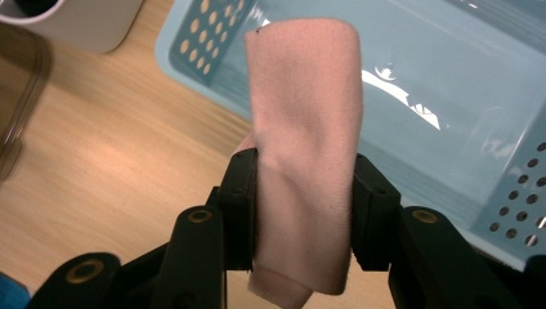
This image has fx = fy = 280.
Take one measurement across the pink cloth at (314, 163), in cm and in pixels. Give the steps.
Real span ~ 3.1 cm
Edge pixels: (257, 160), (353, 166)
Apparent span = sqrt((353 - 257)**2 + (166 - 160)**2) = 96 px
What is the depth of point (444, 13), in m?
0.244
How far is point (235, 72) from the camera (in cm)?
25.2
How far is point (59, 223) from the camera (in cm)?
26.1
